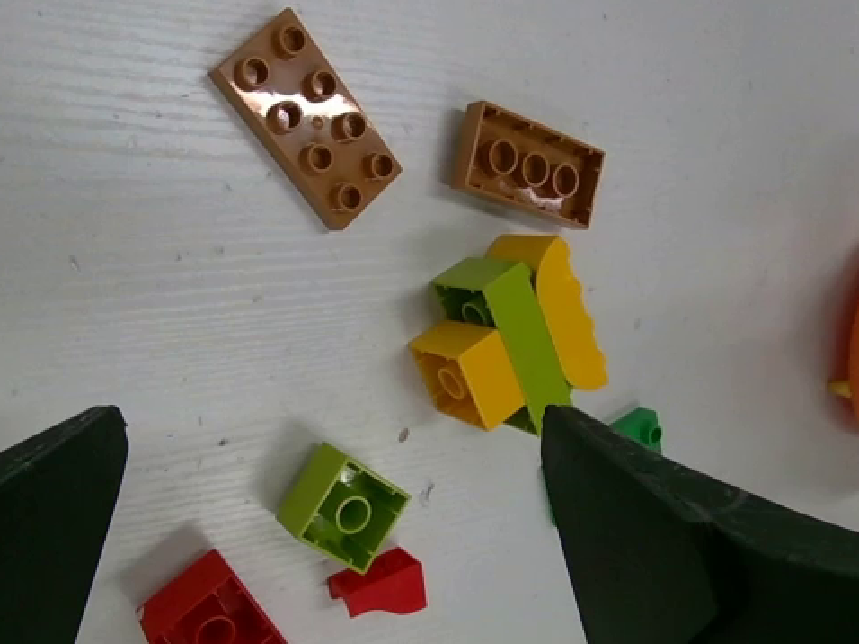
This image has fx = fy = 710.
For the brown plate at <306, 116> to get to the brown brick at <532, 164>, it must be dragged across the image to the right.
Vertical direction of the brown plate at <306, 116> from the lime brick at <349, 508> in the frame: up
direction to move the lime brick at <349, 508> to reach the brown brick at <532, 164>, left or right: right
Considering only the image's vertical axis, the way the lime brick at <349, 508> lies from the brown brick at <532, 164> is down.
